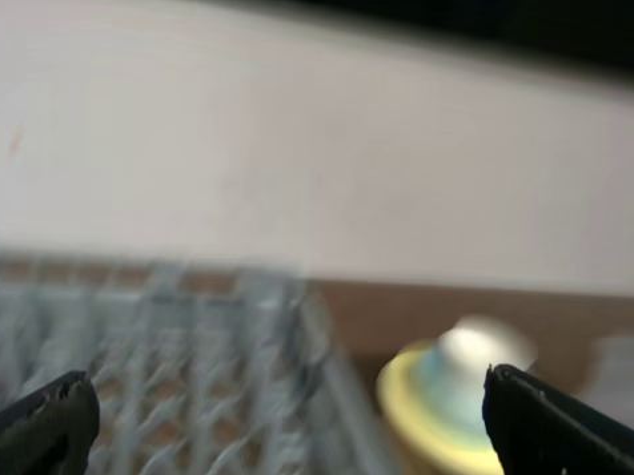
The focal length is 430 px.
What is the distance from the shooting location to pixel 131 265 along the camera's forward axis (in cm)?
45.7

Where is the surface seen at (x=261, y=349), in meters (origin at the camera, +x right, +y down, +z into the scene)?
(-0.064, 0.128, 0.492)

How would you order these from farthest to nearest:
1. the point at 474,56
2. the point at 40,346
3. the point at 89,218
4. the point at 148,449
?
the point at 474,56 > the point at 89,218 > the point at 40,346 > the point at 148,449

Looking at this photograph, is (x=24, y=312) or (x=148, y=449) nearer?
(x=148, y=449)

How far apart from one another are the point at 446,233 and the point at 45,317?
0.609m

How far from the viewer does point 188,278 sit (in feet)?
1.582

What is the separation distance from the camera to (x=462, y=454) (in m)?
0.427

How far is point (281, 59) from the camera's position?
0.567 meters

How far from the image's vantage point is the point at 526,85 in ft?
2.243

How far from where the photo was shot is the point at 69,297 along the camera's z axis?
44.8 cm

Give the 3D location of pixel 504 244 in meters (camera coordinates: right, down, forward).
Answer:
(0.335, 0.012, 0.805)

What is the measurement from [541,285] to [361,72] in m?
0.565

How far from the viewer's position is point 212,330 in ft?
1.646

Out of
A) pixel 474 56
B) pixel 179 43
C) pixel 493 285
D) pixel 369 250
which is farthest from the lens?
pixel 493 285

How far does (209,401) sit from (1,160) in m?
0.405

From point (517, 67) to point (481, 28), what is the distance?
3.46 inches

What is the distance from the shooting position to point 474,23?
0.621m

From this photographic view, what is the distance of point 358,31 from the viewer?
580 millimetres

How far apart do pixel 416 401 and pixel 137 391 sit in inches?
11.33

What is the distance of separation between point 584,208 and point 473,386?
21.90 inches

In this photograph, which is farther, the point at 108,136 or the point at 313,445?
the point at 108,136

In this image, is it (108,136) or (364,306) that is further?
(364,306)

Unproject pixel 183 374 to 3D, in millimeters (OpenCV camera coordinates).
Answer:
(-139, 142, 438)
